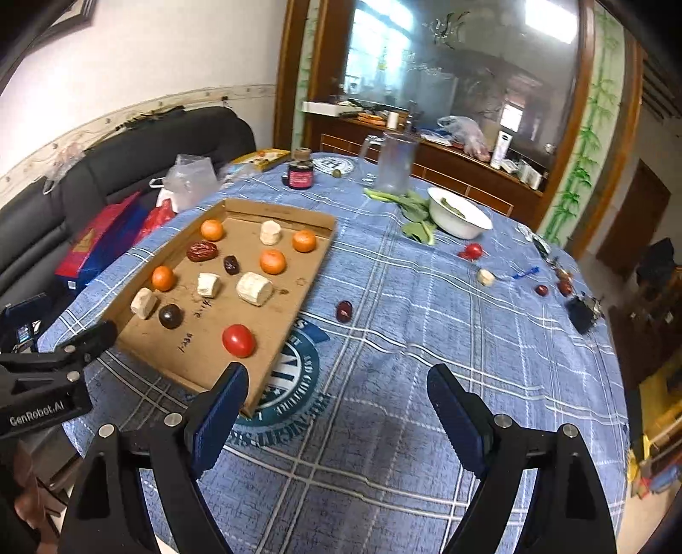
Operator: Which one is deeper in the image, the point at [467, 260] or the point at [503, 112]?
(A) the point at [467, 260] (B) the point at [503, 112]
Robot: (B) the point at [503, 112]
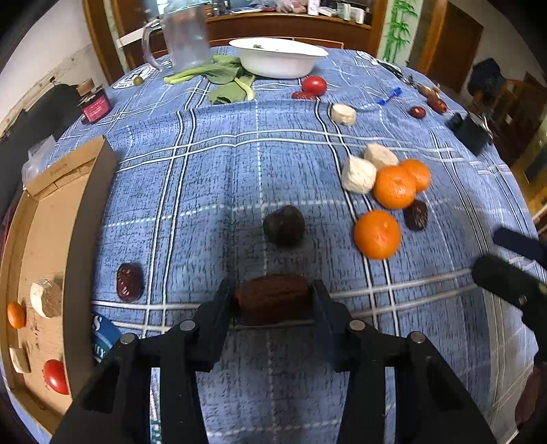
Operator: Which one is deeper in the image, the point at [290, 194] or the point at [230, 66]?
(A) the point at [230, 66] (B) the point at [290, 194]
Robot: (A) the point at [230, 66]
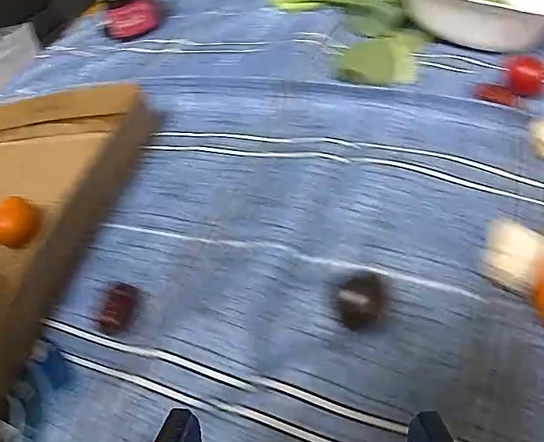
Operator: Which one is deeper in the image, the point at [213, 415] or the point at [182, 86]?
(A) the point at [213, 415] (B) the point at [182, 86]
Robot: (B) the point at [182, 86]
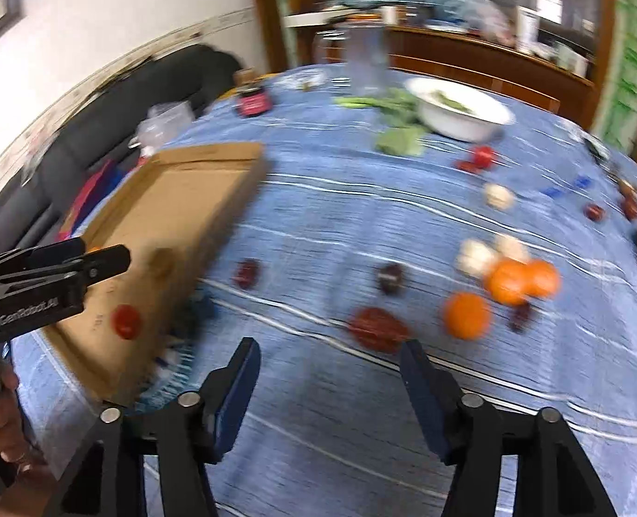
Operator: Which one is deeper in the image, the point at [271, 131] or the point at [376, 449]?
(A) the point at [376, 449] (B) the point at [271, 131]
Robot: (B) the point at [271, 131]
